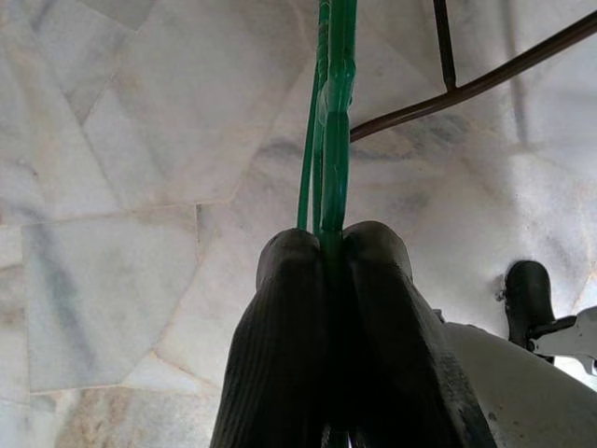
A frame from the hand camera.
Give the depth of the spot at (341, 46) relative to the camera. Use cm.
7.7 cm

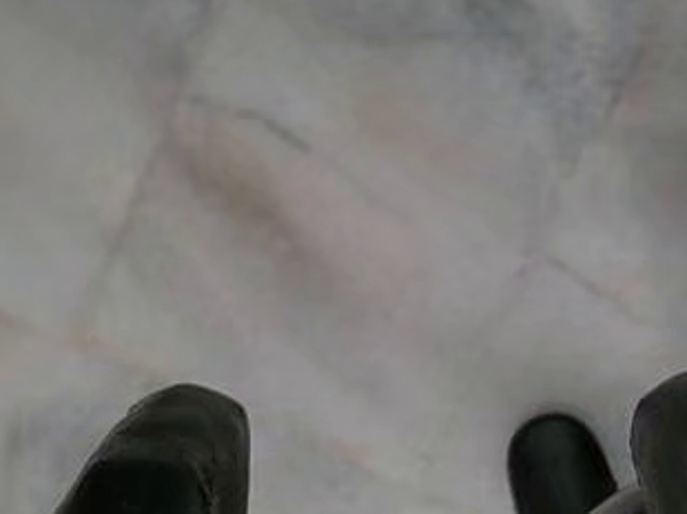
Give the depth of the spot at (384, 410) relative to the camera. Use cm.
64.1 cm

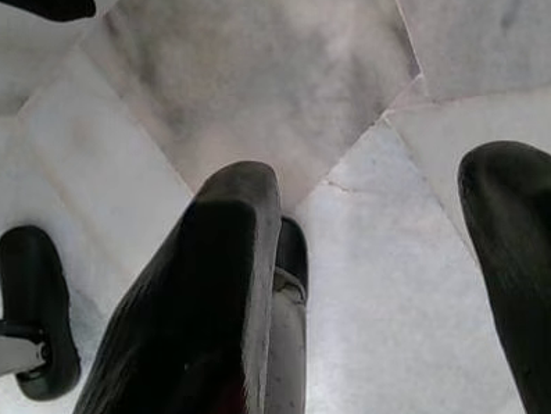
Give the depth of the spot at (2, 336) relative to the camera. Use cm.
53.0 cm

